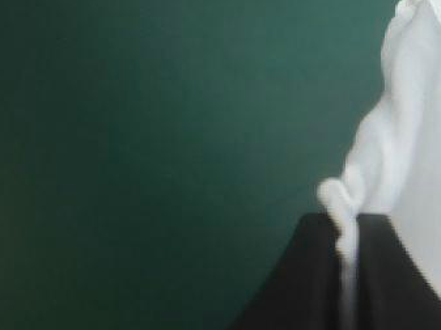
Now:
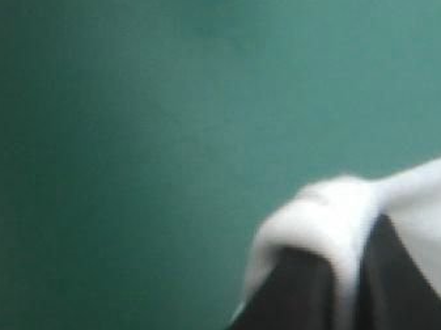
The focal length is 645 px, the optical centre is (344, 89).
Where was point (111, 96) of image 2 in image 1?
[137, 180]
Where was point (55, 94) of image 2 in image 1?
[68, 189]
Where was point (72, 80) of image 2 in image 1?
[84, 165]
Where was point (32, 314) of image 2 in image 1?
out of view
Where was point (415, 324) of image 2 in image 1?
on the gripper
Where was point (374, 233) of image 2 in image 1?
on the gripper
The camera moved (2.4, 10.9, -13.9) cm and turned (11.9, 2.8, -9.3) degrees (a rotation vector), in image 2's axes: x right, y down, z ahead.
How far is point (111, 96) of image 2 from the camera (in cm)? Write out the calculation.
Same point in image 1: (137, 180)
Lens distortion: small
Corrected for the turn = (137, 180) rotated by (-11.9, -2.8, 9.3) degrees = (67, 285)
Parallax in y = 285 - 96 = 189 px
Pixels from centre = 285 - 89 = 196 px
Depth = (focal length * move down - pixels from centre * move ahead) / parallax = (645 * 10.9 - 196 * (-13.9)) / 189 = (7030.5 - (-2724.4)) / 189 = 9754.9 / 189 = 51.6 cm
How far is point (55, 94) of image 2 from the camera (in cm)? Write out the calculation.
Same point in image 1: (68, 189)
Lens distortion: small
Corrected for the turn = (68, 189) rotated by (-11.9, -2.8, 9.3) degrees = (-10, 283)
Parallax in y = 283 - 94 = 189 px
Pixels from centre = 283 - 89 = 194 px
Depth = (focal length * move down - pixels from centre * move ahead) / parallax = (645 * 10.9 - 194 * (-13.9)) / 189 = (7030.5 - (-2696.6)) / 189 = 9727.1 / 189 = 51.5 cm
